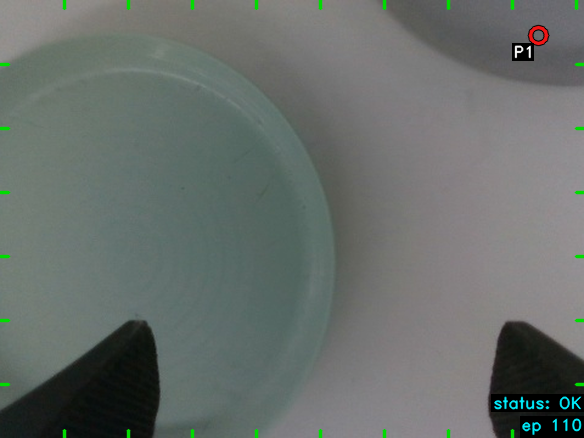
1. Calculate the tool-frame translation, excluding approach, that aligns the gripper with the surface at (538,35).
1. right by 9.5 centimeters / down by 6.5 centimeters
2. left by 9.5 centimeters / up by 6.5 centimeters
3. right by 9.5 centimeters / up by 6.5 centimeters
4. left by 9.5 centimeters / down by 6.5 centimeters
3
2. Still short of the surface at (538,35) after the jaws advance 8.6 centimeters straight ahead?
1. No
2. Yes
2
